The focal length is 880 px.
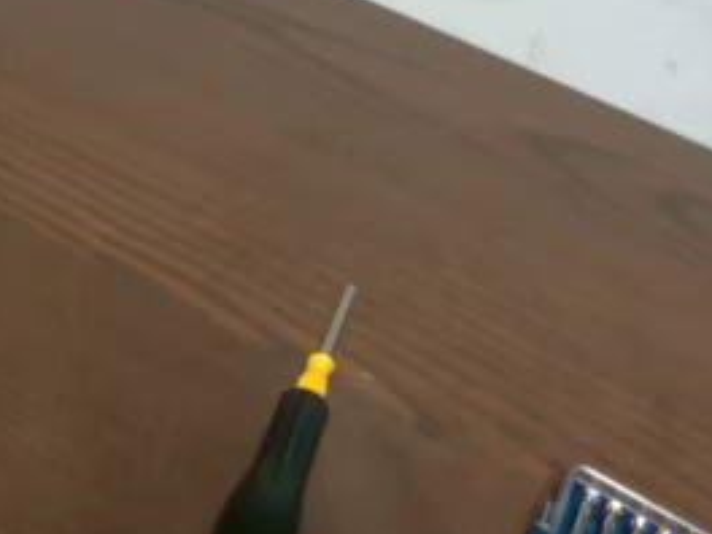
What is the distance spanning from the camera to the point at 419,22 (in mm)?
607

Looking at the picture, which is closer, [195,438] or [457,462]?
[195,438]

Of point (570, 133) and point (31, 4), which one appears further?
point (570, 133)

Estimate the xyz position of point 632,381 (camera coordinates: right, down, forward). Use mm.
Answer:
(121, 50, 386)

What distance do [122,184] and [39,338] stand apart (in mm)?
100

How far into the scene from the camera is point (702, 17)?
0.537m

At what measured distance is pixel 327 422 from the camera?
1.059ft

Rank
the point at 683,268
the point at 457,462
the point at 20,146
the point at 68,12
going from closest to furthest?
1. the point at 457,462
2. the point at 20,146
3. the point at 683,268
4. the point at 68,12

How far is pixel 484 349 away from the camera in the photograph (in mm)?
375

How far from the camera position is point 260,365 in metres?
0.336

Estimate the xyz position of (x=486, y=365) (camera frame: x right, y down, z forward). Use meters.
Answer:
(0.055, 0.040, 0.368)

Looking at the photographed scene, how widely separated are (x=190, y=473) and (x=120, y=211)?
13.4 cm

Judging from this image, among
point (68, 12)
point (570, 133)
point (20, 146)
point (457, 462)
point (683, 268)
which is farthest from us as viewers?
point (570, 133)

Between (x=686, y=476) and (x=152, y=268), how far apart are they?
0.229 m

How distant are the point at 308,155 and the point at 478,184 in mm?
95

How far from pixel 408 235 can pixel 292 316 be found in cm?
8.7

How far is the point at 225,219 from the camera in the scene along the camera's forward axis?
394 mm

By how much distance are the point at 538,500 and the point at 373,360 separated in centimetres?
8.2

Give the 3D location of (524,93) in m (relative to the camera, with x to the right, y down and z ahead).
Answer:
(0.112, -0.116, 0.573)

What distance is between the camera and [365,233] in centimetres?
41.3

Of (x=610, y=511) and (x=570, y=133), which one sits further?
(x=570, y=133)

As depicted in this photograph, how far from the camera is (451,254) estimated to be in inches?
16.48

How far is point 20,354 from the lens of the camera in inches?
12.19
